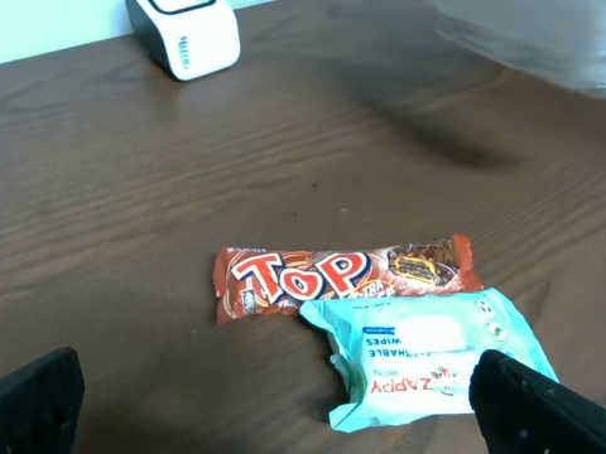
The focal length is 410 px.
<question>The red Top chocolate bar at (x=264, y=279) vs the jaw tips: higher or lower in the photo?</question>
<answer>higher</answer>
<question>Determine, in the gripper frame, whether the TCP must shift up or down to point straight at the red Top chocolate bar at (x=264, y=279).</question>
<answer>down</answer>
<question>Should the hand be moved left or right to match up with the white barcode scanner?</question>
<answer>left</answer>
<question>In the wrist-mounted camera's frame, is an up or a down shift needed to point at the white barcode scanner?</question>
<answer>up</answer>
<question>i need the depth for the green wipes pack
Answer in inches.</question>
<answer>8.2in</answer>
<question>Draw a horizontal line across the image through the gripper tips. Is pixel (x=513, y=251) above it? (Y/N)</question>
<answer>Y</answer>
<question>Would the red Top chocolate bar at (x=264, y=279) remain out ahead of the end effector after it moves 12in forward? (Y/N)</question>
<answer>N</answer>
